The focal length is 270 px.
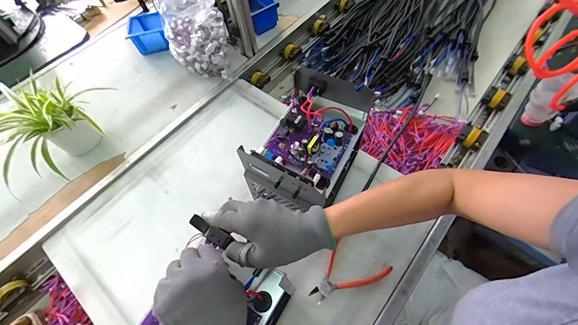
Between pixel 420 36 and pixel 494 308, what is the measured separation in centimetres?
81.4

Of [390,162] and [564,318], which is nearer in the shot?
[564,318]

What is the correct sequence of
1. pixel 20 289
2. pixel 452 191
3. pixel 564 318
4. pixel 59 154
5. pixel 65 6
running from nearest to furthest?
pixel 564 318, pixel 452 191, pixel 20 289, pixel 59 154, pixel 65 6

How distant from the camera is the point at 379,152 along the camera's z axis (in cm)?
65.1

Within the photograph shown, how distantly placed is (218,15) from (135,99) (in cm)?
31.9

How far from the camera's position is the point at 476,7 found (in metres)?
0.841

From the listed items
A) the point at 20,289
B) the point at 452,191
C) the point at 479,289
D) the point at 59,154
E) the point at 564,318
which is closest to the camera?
the point at 564,318

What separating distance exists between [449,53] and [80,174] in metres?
1.041

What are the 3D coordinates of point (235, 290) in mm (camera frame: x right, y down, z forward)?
(-59, 140, 299)

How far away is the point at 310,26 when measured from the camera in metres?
0.887

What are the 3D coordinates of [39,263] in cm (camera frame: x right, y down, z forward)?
(-53.9, 21.8, 59.4)

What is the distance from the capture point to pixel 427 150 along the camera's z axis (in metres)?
0.661

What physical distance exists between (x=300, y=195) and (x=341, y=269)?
0.166 m

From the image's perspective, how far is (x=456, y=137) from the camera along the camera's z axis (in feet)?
2.194

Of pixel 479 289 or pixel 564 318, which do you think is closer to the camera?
pixel 564 318

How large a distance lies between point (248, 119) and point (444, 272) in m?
0.551

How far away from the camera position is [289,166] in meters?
0.462

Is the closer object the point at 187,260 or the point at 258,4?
the point at 187,260

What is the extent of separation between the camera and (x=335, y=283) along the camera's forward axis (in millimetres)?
486

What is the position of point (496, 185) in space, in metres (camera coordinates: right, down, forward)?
(0.243, 0.026, 0.322)

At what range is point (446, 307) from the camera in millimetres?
539

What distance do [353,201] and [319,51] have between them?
1.992ft

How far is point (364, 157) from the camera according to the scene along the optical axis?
615 mm
